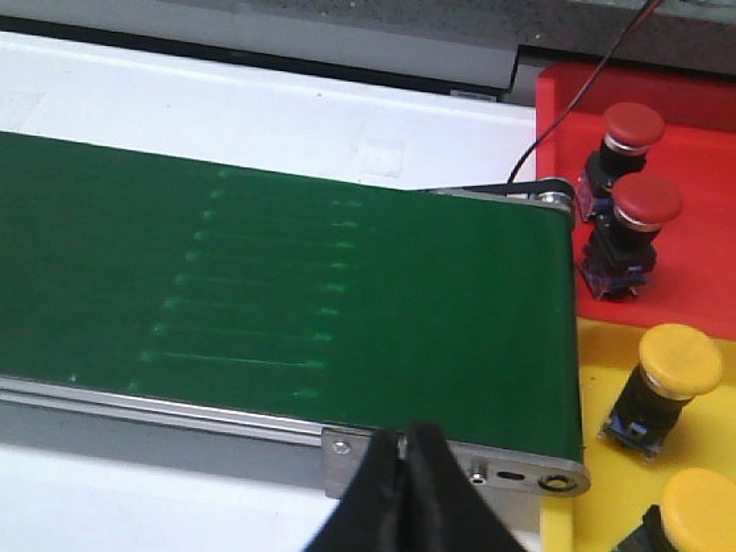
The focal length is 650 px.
Q: Subtracting the camera distance of the yellow button at (710, 517) from that of the red button at (633, 124), is the result negative or positive?
A: Positive.
Q: Suppose a radar at the camera lens pinged once. Would the echo off the red button at (633, 124) arrive before the echo off the yellow button at (710, 517)?
A: No.
Q: Looking at this photo directly, which side of the picture is the yellow button at (710, 517) on, right or left?
A: Right.
